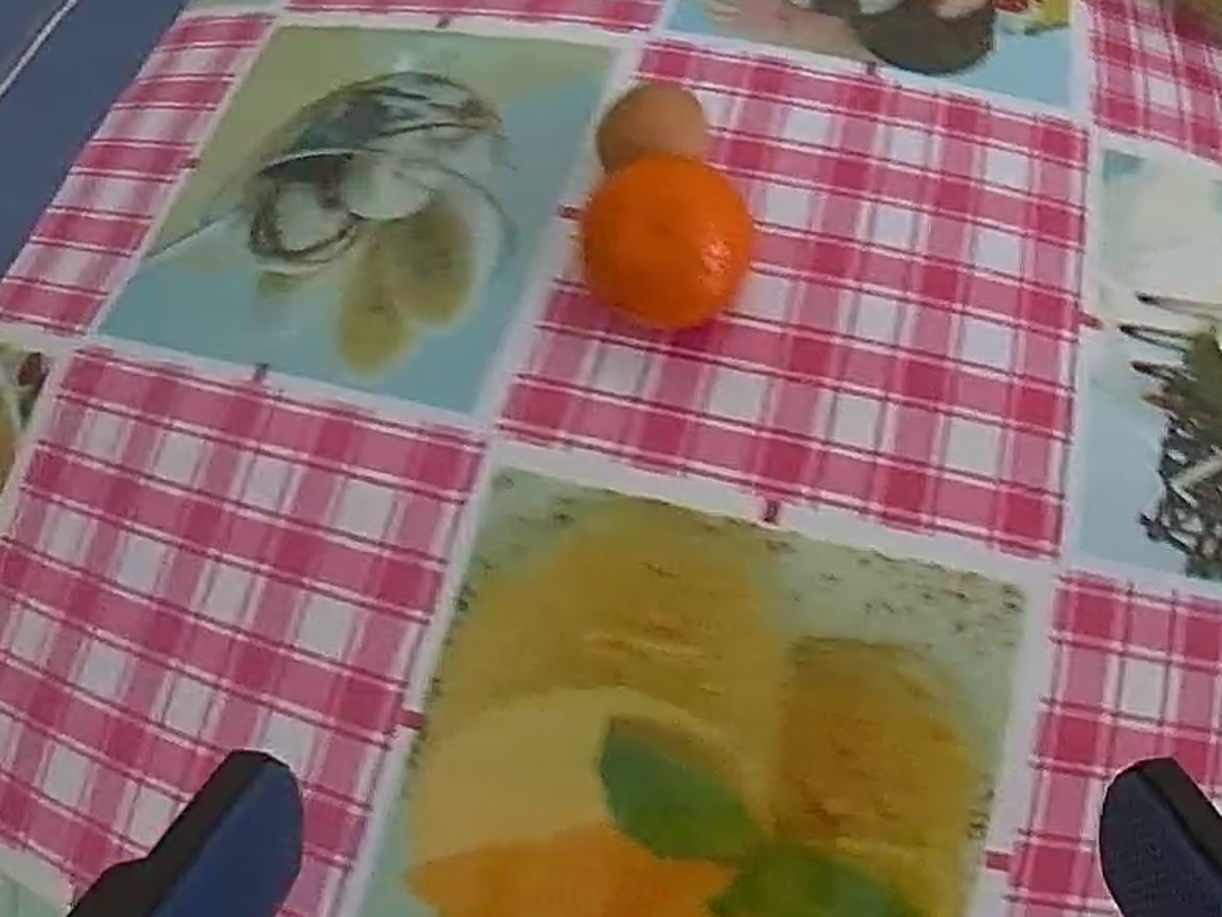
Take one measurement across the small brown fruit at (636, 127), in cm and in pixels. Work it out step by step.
Actual size ≈ 2.6 cm
Endpoints: (596, 134), (706, 115)
Size in the image = √((706 - 596)² + (134 - 115)²) = 112 px
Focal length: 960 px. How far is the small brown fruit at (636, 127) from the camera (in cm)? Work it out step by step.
Distance from the camera = focal length × actual size / size in the image = 960 × 2.6 / 112 = 22.3 cm
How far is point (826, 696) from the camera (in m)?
0.181
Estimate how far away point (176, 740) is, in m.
0.178
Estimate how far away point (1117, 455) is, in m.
0.198
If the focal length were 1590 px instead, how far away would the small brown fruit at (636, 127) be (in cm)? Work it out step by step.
Distance from the camera = focal length × actual size / size in the image = 1590 × 2.6 / 112 = 36.9 cm
